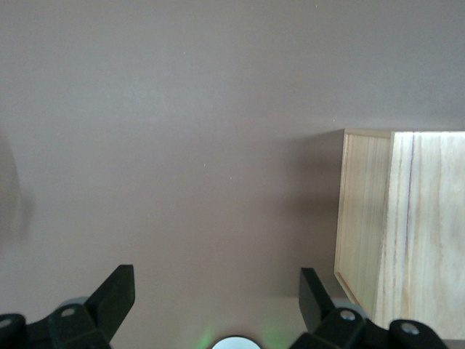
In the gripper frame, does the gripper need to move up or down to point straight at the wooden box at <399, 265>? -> Down.
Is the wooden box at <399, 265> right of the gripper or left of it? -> Right.
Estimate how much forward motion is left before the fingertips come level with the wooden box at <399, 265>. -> Roughly 27.3 centimetres.
